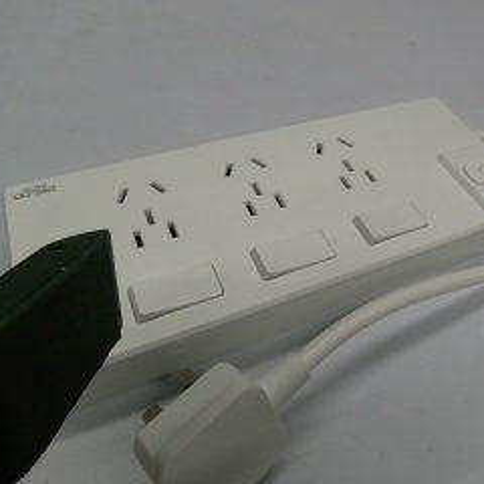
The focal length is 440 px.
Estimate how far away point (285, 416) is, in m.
0.152
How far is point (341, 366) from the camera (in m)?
0.165
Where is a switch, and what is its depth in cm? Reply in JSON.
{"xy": [166, 293], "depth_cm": 14.7}
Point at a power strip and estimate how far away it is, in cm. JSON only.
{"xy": [275, 224], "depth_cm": 17.1}
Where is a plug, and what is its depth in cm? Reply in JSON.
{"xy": [214, 438], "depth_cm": 11.4}
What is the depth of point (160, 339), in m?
0.138
